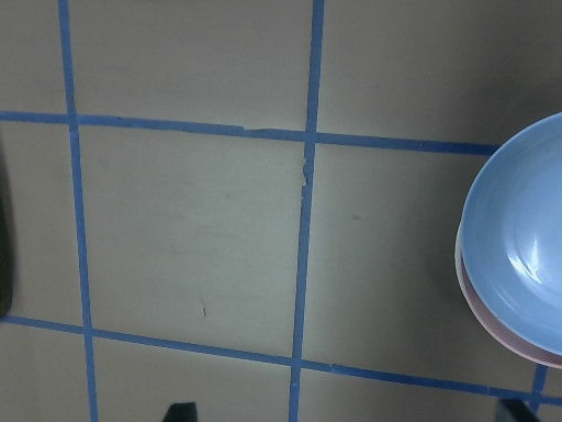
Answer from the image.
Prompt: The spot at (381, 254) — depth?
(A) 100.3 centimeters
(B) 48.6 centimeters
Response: B

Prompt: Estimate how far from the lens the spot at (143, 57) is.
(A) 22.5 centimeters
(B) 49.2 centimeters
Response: B

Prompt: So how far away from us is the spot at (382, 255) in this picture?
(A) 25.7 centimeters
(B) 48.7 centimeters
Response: B

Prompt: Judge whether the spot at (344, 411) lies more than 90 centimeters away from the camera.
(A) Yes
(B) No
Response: B

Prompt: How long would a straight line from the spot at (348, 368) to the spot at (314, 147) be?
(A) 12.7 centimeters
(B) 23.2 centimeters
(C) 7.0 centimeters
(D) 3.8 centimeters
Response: B

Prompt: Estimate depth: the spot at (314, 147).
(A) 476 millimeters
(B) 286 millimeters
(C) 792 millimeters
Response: A

